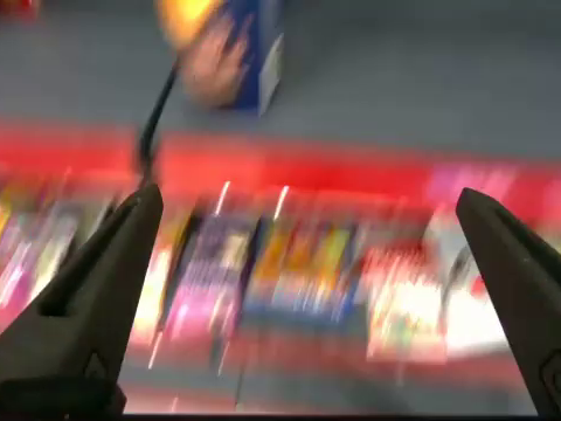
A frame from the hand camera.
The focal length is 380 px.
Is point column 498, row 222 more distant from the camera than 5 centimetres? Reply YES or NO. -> YES
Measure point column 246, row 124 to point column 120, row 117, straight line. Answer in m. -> 0.091 metres
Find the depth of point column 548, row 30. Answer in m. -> 0.353 metres
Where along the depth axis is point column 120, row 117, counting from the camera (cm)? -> 27.6 centimetres
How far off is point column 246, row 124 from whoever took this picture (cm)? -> 26.7 centimetres
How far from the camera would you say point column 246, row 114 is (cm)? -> 26.4 centimetres
